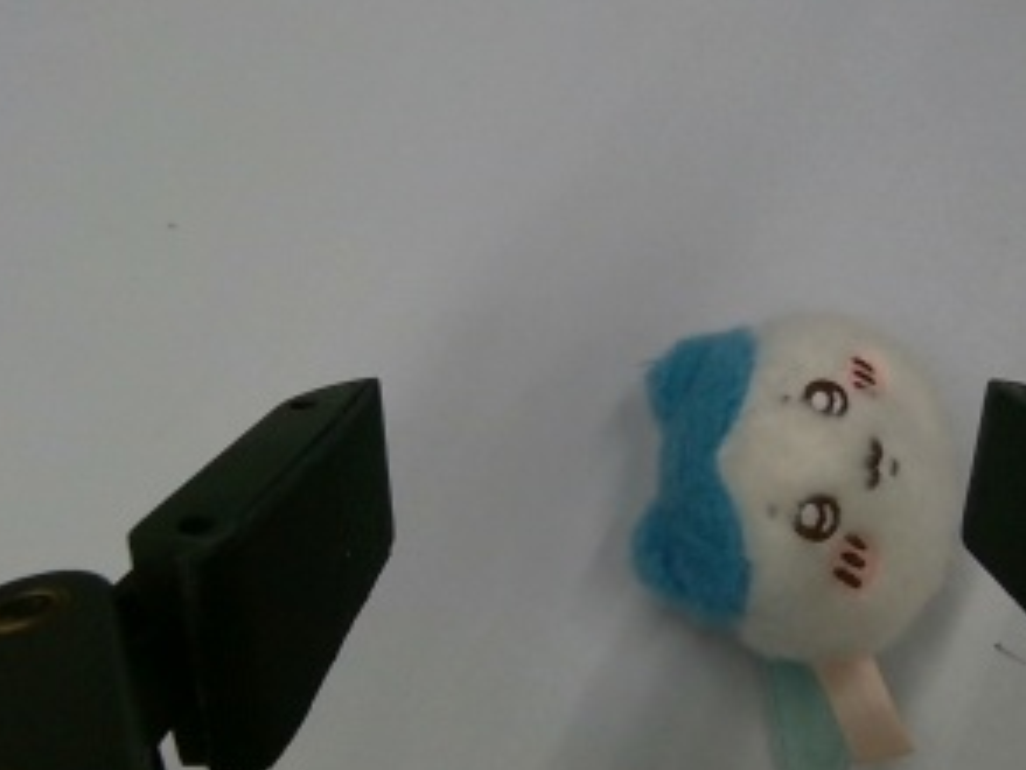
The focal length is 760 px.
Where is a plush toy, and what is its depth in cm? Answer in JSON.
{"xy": [800, 484], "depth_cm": 11.9}
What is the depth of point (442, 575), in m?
0.152
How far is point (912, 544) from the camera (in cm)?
12.2
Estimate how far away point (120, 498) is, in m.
0.163
